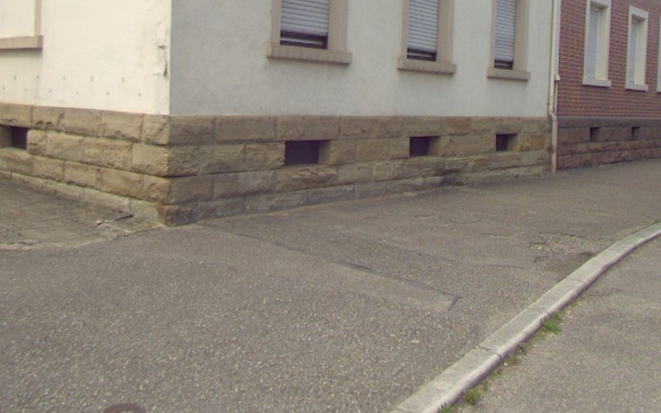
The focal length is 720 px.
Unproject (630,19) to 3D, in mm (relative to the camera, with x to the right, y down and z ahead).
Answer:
(6810, -4079, 16286)

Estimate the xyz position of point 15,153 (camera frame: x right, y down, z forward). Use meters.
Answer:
(-3.99, -0.63, 8.96)

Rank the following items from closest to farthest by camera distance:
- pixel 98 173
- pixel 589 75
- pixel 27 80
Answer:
1. pixel 98 173
2. pixel 27 80
3. pixel 589 75

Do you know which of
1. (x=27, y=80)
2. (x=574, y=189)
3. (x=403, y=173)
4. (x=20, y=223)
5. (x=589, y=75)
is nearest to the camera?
(x=20, y=223)

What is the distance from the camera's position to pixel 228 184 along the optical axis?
7580 millimetres

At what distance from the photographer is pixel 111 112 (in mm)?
7506

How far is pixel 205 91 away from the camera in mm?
7269

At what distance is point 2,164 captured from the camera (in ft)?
30.2

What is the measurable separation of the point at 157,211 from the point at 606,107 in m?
11.6

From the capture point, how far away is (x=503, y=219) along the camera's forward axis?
8.38m

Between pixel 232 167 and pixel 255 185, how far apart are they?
38 centimetres

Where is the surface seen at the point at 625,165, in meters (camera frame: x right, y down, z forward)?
(6.16, -0.84, 15.38)

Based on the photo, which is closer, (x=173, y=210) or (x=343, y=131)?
(x=173, y=210)

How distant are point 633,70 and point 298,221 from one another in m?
12.7

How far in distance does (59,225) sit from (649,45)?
596 inches

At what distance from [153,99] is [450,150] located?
520cm

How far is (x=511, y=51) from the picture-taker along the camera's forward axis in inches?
491

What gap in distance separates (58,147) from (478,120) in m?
6.38

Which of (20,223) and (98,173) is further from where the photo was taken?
(98,173)

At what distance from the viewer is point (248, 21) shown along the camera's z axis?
25.0ft

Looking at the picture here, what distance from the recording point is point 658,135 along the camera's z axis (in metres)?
18.2

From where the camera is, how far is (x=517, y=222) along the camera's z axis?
27.2ft

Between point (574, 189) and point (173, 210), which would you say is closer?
point (173, 210)
